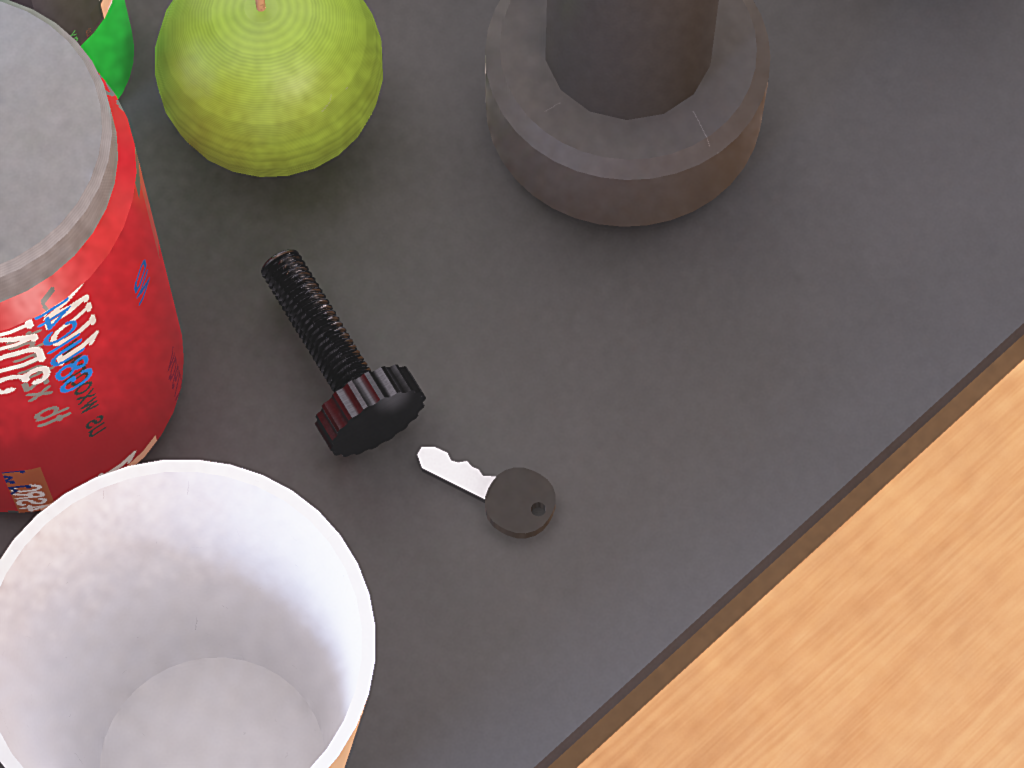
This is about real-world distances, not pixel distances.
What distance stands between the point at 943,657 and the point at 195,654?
2.345 feet

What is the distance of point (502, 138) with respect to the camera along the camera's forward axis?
76.8 cm

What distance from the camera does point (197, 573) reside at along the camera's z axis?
0.682m

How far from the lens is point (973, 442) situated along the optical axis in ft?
4.638

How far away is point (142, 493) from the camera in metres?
0.647

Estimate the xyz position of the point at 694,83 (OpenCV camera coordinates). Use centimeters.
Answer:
(4.9, -8.0, 74.8)

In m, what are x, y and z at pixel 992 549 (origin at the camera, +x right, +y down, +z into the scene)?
(0.239, 0.082, 1.390)

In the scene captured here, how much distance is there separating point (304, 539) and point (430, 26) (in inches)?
8.28

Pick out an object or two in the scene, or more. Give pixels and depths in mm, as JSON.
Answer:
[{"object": "bolt", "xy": [356, 389], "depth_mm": 724}]

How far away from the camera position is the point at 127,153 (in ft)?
2.150

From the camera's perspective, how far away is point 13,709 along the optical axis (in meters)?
0.639

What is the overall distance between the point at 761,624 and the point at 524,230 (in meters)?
0.630

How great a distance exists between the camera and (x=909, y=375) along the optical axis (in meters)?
0.758

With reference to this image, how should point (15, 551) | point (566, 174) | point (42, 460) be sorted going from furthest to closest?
point (566, 174) → point (42, 460) → point (15, 551)

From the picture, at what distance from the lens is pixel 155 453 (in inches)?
29.45

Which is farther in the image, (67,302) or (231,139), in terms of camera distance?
(231,139)
